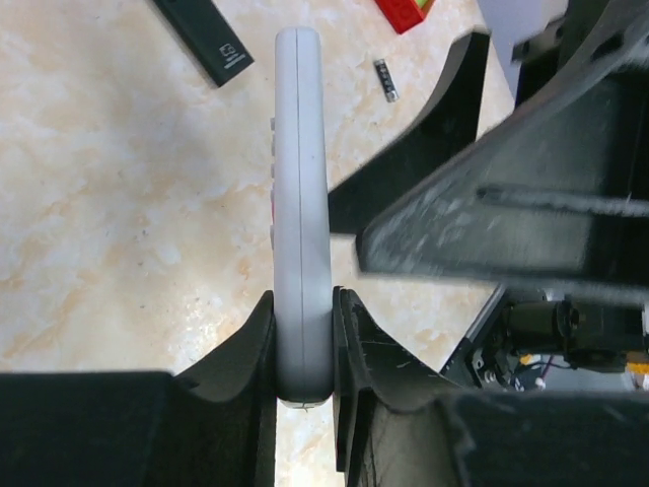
| more distant: point 99,300 or point 383,178 | Point 99,300 |
| more distant: point 87,400 or point 22,369 | Point 22,369 |
| more distant: point 370,171 or point 83,123 | Point 83,123 |
